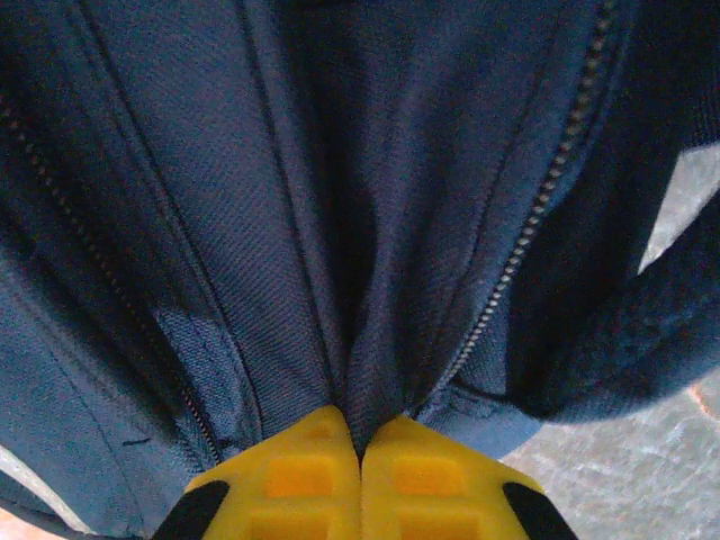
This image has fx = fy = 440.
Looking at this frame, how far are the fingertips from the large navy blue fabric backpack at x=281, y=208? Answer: Roughly 5.0 centimeters
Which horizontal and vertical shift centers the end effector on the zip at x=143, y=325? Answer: Left by 5.7 centimeters, up by 1.0 centimeters
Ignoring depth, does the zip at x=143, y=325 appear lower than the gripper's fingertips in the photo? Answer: No
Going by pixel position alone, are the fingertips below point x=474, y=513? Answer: No
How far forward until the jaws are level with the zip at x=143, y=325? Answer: Roughly 2.6 centimeters
